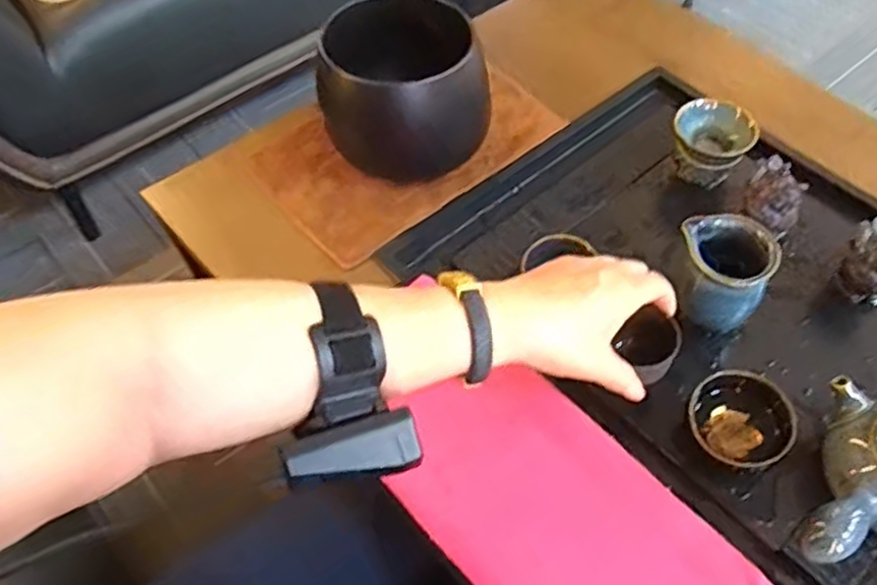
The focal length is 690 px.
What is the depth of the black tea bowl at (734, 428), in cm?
49.9
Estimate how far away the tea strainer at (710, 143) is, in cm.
64.8
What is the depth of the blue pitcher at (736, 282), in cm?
54.8
